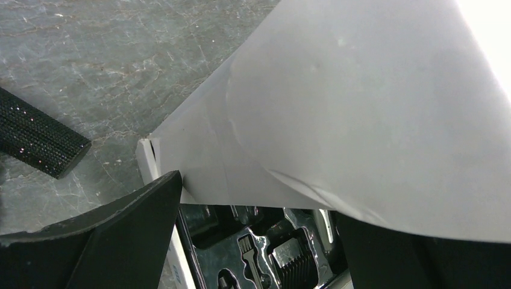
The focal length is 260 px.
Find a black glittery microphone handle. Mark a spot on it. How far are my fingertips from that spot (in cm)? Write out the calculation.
Where the fingertips would meet: at (256, 177), depth ≈ 14.9 cm
Black glittery microphone handle: at (36, 141), depth ≈ 19.3 cm
Forward = object depth − fingertip depth = 19.3 − 14.9 = 4.4 cm
Right of the fingertips ≈ -16.4 cm
Down from the fingertips ≈ -2.1 cm
Straight-line distance = √(forward² + right² + down²) = √(4.4² + (-16.4)² + (-2.1)²) = 17.1 cm
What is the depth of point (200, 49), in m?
0.33
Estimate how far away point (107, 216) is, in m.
0.08
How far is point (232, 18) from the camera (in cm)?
36.5
